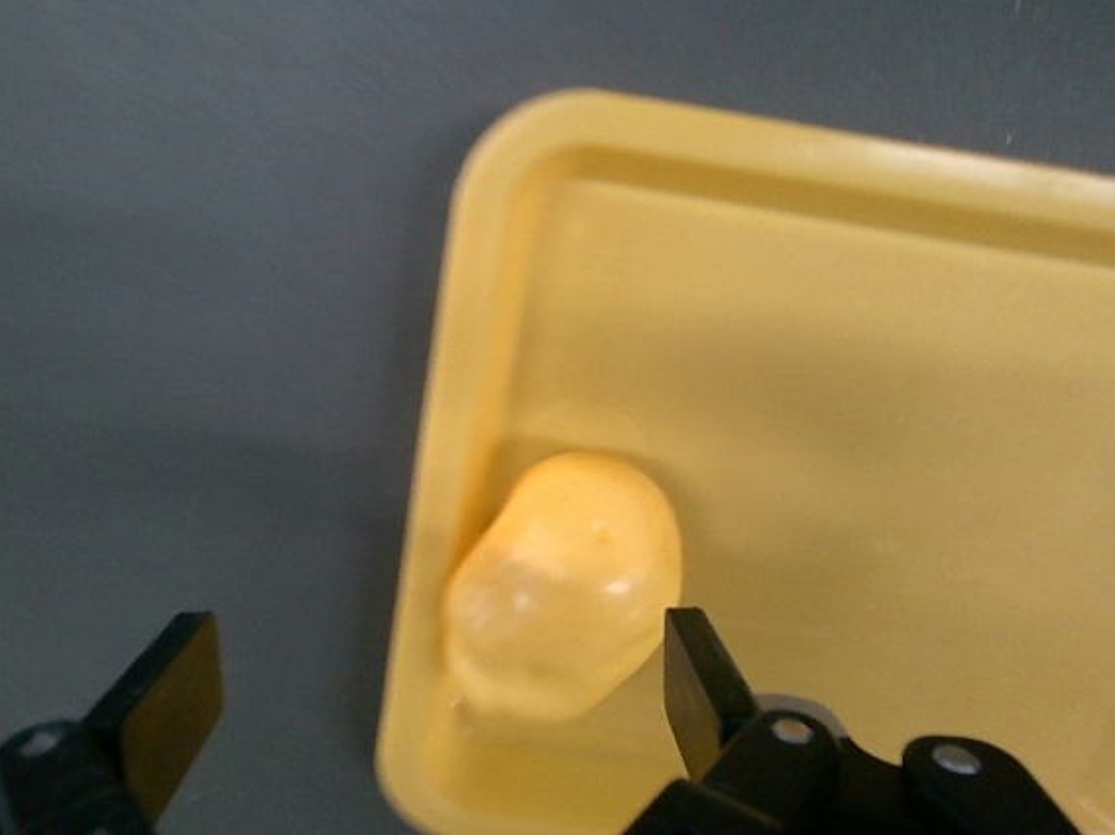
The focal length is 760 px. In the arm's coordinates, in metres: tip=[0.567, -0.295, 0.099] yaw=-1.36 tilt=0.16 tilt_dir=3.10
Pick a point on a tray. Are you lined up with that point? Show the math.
Tray: pixel (880, 364)
Where the gripper would land: (469, 502)
Offset right in the image ≈ 0.135 m
Offset up in the image ≈ 0.040 m
Image right, in the arm's axes = (cos(yaw), sin(yaw)) = (cos(-1.36), sin(-1.36)) = (0.209, -0.978)
Image up, in the arm's axes = (-sin(yaw), cos(yaw)) = (0.978, 0.209)
Move = offset right × image right + offset up × image up = 0.135 × (0.209, -0.978) + 0.040 × (0.978, 0.209) = (0.067, -0.124) m
Target = tip + move = (0.567, -0.295) + (0.067, -0.124) = (0.634, -0.419) m
Length of the move = √(0.067² + (-0.124)²) = 0.141 m
Lined up (within 0.02 m)? 0.141 ≥ 0.02, so no
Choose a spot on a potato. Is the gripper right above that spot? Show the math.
Potato: pixel (565, 580)
Where the gripper would land: (469, 502)
Offset right in the image ≈ 0.030 m
Offset up in the image ≈ -0.015 m
Image right, in the arm's axes = (cos(yaw), sin(yaw)) = (cos(-1.36), sin(-1.36)) = (0.209, -0.978)
Image up, in the arm's axes = (-sin(yaw), cos(yaw)) = (0.978, 0.209)
Move = offset right × image right + offset up × image up = 0.030 × (0.209, -0.978) + (-0.015) × (0.978, 0.209) = (-0.008, -0.032) m
Target = tip + move = (0.567, -0.295) + (-0.008, -0.032) = (0.559, -0.327) m
Length of the move = √((-0.008)² + (-0.032)²) = 0.033 m
Lined up (within 0.02 m)? 0.033 ≥ 0.02, so no
